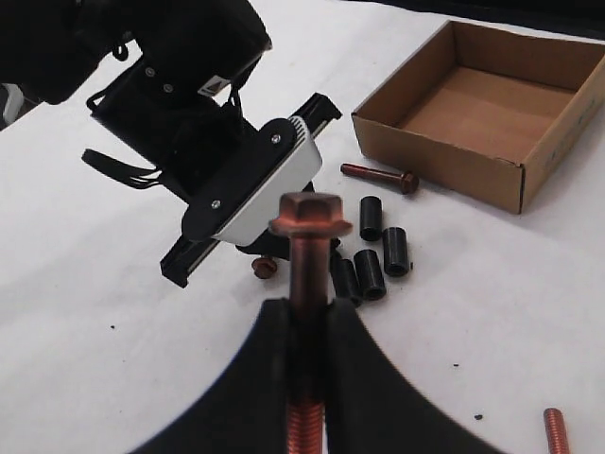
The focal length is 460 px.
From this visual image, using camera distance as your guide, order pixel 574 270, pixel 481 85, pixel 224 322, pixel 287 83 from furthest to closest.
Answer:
pixel 287 83
pixel 481 85
pixel 224 322
pixel 574 270

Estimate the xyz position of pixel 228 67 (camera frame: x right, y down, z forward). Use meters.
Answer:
(-0.040, -0.071, 0.235)

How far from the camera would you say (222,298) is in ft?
1.225

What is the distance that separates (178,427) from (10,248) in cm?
51.7

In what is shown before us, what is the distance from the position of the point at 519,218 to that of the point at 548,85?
0.156 meters

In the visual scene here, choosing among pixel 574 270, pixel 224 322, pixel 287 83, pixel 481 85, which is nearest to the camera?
pixel 574 270

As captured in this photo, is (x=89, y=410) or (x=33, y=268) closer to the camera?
(x=89, y=410)

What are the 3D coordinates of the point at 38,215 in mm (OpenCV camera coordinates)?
(-297, 9, 515)

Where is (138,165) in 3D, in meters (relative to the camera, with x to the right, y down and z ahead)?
(-0.191, -0.048, 0.525)

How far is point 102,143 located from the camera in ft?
1.892

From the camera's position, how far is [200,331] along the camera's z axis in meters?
0.358

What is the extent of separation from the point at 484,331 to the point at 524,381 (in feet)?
0.119

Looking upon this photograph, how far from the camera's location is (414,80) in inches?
17.49

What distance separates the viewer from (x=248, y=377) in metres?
0.079

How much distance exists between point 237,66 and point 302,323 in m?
0.167

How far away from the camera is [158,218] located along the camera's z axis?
458mm

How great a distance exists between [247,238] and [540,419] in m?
0.191

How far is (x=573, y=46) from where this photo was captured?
0.394 meters

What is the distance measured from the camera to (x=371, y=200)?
379 mm

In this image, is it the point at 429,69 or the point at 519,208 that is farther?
the point at 429,69

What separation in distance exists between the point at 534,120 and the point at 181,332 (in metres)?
0.343

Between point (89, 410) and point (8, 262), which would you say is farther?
point (8, 262)

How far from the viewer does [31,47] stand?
0.737ft
